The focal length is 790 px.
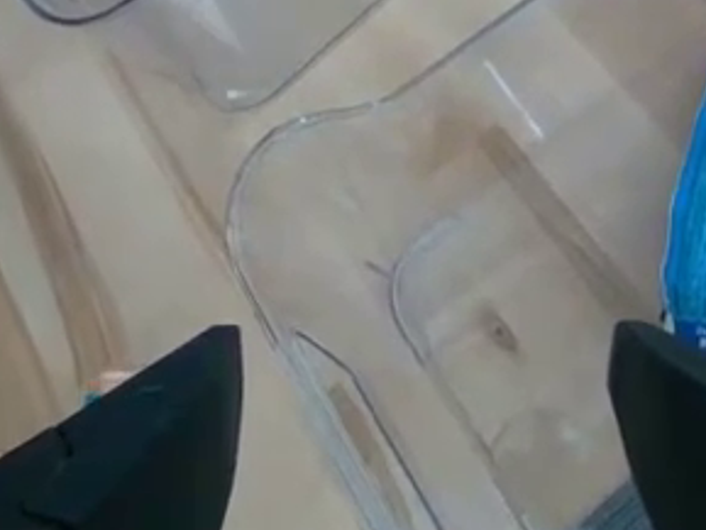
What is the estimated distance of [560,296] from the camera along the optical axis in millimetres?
290

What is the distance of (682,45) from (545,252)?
3.70 inches

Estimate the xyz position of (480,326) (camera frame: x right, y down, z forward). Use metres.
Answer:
(0.047, 0.022, 0.298)

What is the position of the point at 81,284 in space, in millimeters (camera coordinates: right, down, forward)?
(-120, 8, 359)

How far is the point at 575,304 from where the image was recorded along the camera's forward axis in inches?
11.33

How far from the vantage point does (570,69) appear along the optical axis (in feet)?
1.004

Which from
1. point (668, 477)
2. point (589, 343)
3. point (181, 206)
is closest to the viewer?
point (668, 477)

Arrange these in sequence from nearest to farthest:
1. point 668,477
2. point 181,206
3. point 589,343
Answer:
point 668,477 → point 589,343 → point 181,206

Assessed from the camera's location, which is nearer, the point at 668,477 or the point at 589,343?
the point at 668,477

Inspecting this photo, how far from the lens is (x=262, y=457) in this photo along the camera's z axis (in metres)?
0.315

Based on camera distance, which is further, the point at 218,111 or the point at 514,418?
the point at 218,111

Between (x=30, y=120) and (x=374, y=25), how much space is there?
176mm

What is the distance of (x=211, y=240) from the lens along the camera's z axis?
1.122 feet

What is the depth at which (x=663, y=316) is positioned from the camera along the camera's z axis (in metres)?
0.269

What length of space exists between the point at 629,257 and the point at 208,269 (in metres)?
0.169

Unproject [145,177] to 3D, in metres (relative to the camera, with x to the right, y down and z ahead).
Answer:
(-0.093, -0.040, 0.359)

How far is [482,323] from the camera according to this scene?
29.8 centimetres

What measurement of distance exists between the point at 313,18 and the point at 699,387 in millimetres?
295

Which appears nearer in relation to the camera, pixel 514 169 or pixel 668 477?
pixel 668 477

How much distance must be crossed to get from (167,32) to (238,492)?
0.209 metres

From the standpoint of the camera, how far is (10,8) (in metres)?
0.407

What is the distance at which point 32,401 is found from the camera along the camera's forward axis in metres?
0.355

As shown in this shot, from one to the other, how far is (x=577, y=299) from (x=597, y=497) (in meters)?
0.068
